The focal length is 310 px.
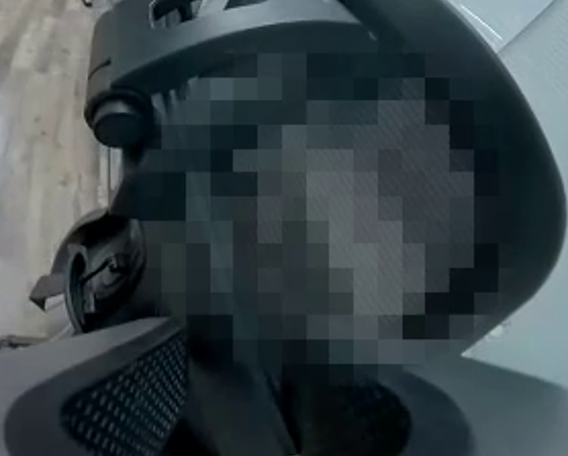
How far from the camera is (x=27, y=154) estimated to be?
0.93 metres

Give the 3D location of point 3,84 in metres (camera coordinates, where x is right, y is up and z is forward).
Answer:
(-1.220, 0.582, 0.924)

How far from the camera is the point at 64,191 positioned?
3.258ft

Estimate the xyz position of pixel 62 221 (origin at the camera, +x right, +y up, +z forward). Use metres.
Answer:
(-0.781, -0.003, 0.939)

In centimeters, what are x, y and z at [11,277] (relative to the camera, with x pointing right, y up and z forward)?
(-81.4, -18.4, 74.0)

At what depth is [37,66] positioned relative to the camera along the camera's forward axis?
109.6 centimetres

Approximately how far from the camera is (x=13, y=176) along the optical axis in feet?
2.79

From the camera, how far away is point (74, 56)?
130.7 centimetres

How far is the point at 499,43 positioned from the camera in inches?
34.95

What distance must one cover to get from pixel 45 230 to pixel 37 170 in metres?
0.26

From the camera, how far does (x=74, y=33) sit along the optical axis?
1376 mm

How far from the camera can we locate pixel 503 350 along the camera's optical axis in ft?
2.99

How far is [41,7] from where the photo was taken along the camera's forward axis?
4.101 ft
